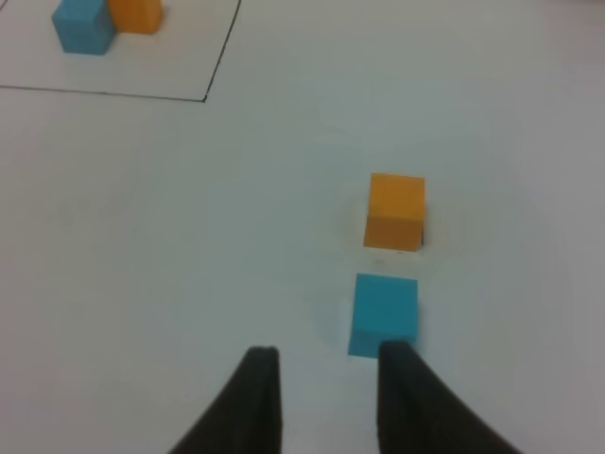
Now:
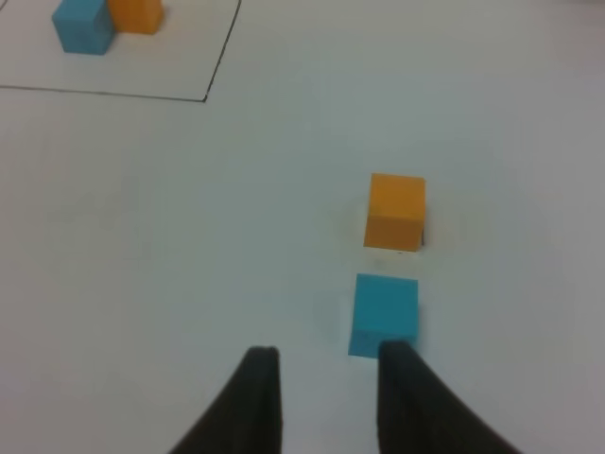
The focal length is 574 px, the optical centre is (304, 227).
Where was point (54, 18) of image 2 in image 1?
[53, 18]
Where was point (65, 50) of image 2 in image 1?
[65, 50]
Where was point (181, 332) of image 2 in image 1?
[180, 332]
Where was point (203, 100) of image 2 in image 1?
[203, 100]
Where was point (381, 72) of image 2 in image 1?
[381, 72]
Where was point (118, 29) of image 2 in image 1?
[118, 29]
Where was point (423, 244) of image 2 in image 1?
[422, 244]
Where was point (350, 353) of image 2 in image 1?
[349, 353]
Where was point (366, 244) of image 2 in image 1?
[365, 244]
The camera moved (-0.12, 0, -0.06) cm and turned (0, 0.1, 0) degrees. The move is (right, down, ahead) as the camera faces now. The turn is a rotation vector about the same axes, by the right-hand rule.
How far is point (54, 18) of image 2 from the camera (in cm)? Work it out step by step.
Match in image 1: (53, 18)
Lens distortion: small
Corrected for the turn = (53, 18) rotated by (0, -0.1, 0) degrees = (52, 18)
Shift in x = 52 − 54 = -2 px, too small to triangulate
Depth by eye ≈ 54.3 cm
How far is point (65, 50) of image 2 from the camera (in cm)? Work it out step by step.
Match in image 1: (65, 50)
Lens distortion: small
Corrected for the turn = (65, 50) rotated by (0, -0.1, 0) degrees = (64, 50)
Shift in x = 64 − 65 = -1 px, too small to triangulate
Depth by eye ≈ 57.1 cm
